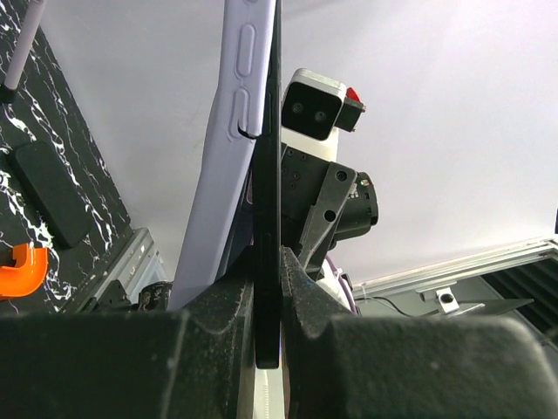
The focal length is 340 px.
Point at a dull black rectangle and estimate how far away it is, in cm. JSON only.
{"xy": [48, 192], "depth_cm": 46.6}
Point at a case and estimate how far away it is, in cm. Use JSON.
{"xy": [228, 175], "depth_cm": 9.3}
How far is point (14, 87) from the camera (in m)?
0.428
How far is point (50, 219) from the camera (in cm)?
46.0
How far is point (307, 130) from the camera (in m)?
0.263
